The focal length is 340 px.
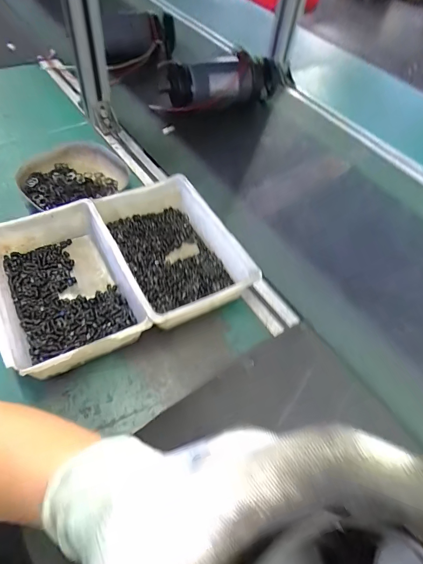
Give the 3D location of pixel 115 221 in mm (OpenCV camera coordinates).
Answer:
(-132, -83, 475)

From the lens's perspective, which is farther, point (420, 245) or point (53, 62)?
point (53, 62)

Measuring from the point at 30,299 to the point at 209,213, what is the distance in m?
0.24

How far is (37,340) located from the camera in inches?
14.69

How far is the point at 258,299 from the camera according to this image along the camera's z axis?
1.421 feet

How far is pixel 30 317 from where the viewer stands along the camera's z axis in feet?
1.27

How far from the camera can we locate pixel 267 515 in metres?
0.10

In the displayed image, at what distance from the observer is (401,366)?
403 millimetres

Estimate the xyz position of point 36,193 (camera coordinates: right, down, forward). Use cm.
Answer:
(-25.5, -12.9, 50.1)

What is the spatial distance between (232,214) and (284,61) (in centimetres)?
47.2

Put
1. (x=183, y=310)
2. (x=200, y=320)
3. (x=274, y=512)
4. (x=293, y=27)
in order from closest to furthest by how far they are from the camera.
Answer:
(x=274, y=512) → (x=183, y=310) → (x=200, y=320) → (x=293, y=27)

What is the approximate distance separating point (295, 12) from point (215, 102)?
25.0 cm

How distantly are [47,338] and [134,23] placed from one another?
2.211 ft

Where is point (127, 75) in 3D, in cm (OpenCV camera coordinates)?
(-16.9, -41.8, 69.3)

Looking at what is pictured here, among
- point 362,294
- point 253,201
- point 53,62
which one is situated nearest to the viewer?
point 362,294

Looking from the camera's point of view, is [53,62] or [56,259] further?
[53,62]

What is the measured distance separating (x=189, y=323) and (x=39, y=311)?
17.2 centimetres

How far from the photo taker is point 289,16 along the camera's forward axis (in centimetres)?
66.7

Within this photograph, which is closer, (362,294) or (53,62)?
(362,294)

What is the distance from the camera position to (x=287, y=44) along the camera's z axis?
718mm

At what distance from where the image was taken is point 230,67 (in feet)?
2.10

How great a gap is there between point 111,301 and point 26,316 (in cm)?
9.4

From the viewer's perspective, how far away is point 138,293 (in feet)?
1.22
